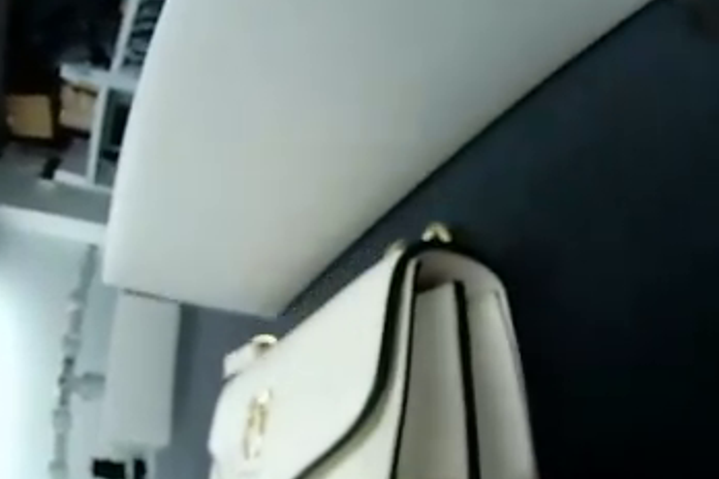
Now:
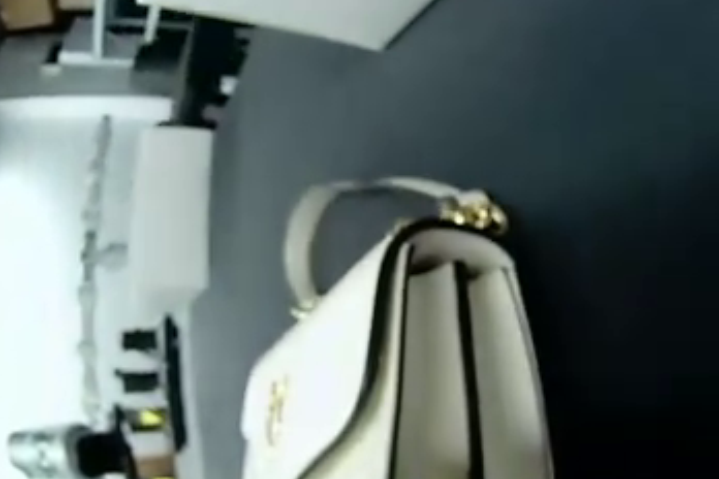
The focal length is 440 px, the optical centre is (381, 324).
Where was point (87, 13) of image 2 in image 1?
[85, 135]
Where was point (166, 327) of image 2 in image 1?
[134, 463]
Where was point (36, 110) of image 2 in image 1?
[29, 222]
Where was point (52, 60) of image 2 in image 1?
[49, 176]
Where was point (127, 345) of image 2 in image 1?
[96, 473]
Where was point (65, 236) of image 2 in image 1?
[45, 355]
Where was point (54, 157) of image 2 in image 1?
[41, 274]
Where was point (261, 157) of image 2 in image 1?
[210, 355]
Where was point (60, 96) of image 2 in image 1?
[53, 213]
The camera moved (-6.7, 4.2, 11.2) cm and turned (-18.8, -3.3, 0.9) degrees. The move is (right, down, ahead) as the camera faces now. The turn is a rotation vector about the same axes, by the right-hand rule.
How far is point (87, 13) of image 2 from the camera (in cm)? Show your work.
In image 1: (85, 135)
Lens distortion: too large to triangulate
Estimated depth ≈ 224.2 cm
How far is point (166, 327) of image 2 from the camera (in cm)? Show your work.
In image 1: (134, 463)
Lens distortion: too large to triangulate
Estimated depth ≈ 195.7 cm
